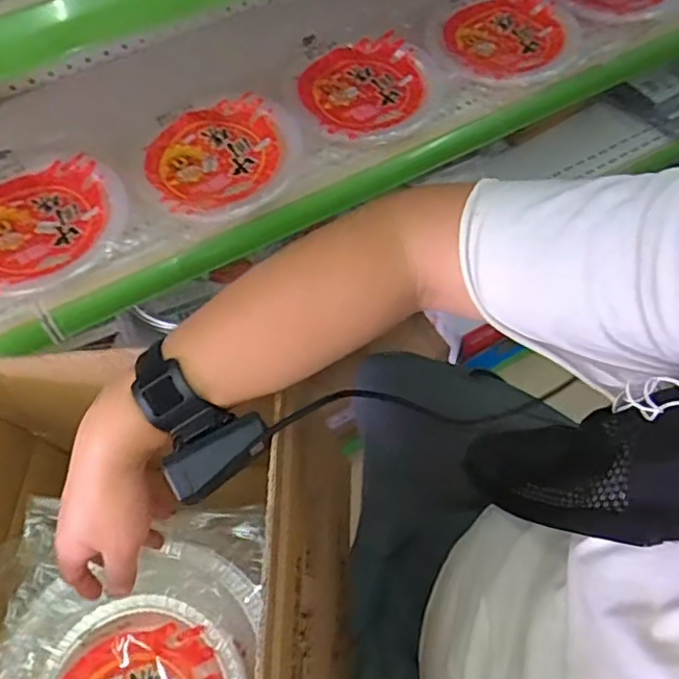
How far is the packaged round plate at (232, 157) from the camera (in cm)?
67.2
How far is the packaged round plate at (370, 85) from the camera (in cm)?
77.8
